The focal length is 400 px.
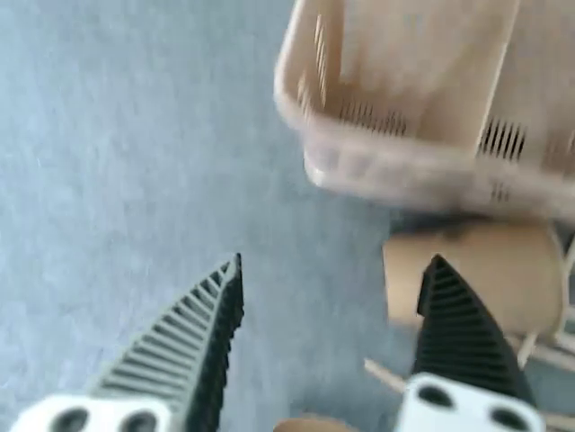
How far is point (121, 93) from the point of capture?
310 millimetres

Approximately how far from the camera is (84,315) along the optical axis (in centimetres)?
30.3

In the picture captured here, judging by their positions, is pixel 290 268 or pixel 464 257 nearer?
pixel 464 257

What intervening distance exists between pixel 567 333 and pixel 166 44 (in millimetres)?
347

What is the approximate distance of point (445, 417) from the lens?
0.07 metres

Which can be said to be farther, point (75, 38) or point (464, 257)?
point (75, 38)

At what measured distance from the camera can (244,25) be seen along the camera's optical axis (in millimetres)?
304

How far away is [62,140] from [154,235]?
102mm

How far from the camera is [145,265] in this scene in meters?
0.30

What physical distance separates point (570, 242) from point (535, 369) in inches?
3.46

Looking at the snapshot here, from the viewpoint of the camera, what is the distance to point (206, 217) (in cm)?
30.0

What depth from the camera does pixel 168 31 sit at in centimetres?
31.0

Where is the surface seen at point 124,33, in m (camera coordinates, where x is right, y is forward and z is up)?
(-0.125, 0.313, 0.141)

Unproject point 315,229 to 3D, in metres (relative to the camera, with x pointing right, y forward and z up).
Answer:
(0.021, 0.290, -0.009)

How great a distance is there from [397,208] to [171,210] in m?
0.17

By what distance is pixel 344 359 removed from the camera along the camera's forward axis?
11.18 inches

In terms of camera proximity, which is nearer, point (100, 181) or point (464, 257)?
point (464, 257)

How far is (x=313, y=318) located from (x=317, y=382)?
44 millimetres

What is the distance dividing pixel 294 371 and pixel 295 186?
131 millimetres

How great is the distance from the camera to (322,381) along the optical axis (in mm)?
285

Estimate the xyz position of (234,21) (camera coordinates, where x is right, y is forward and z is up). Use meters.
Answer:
(-0.039, 0.305, 0.147)
